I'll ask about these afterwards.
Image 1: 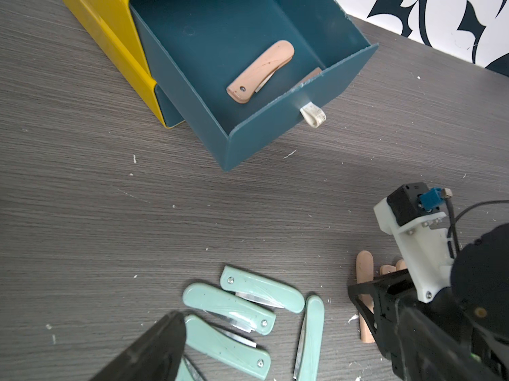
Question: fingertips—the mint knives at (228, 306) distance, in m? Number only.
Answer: 0.161

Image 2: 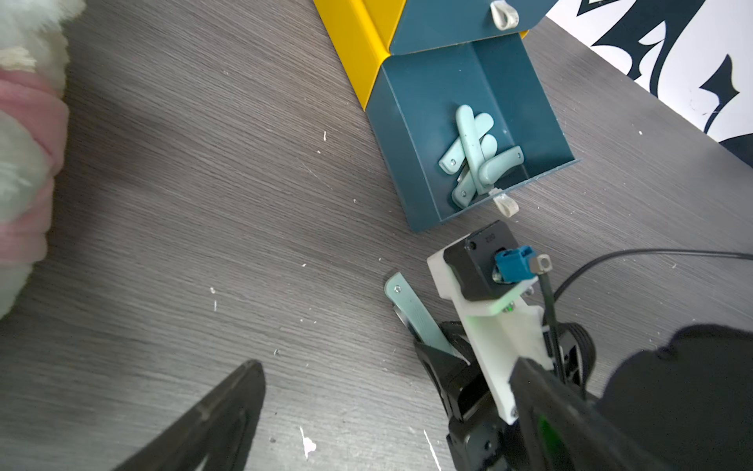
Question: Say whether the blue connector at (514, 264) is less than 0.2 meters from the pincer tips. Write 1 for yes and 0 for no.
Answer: 1

